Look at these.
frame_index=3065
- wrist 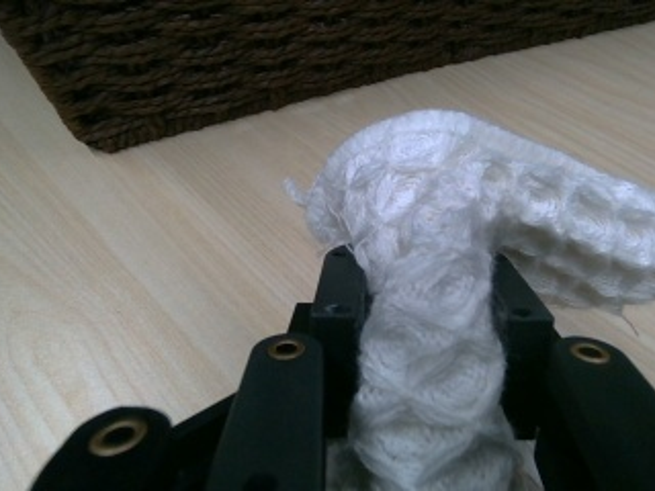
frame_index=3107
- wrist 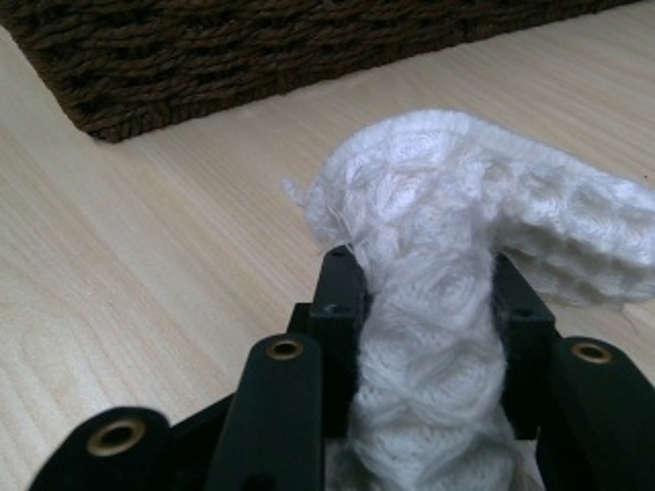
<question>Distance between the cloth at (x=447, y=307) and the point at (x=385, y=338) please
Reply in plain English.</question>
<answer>Around 1.1 centimeters.</answer>
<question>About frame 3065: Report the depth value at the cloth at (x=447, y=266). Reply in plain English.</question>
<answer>The camera is 7.6 centimeters from the cloth at (x=447, y=266).</answer>
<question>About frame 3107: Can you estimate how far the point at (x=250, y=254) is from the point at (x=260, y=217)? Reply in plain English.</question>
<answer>~1.7 centimeters</answer>
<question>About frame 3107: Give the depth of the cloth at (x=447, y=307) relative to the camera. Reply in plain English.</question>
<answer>Depth: 7.2 centimeters.</answer>
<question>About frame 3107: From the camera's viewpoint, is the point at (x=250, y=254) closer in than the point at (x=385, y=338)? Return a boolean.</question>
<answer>False</answer>
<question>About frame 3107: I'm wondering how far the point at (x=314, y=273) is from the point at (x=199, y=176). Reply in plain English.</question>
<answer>I get 6.5 centimeters.</answer>
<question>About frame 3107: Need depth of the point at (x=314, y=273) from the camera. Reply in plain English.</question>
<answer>Approximately 16.2 centimeters.</answer>
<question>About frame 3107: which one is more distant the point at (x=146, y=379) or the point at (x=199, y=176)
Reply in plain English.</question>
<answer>The point at (x=199, y=176) is the farther one.</answer>
